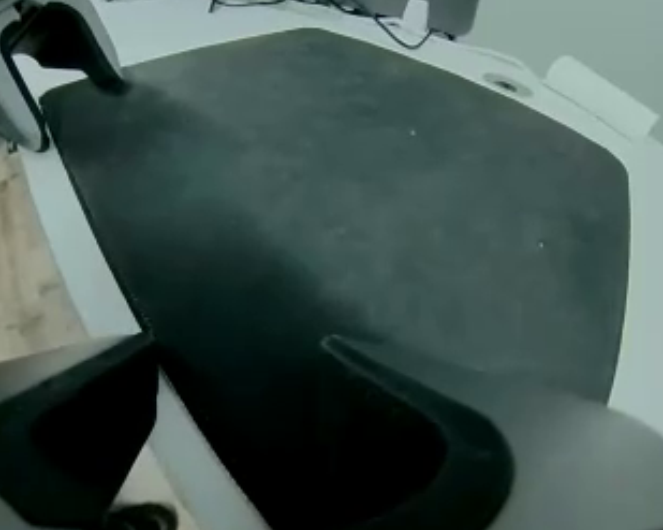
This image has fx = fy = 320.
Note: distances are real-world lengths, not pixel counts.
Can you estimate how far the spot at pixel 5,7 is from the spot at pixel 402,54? 43 cm.
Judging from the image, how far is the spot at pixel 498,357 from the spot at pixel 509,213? 10 cm.
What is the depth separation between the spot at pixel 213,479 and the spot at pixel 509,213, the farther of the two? 11 cm.
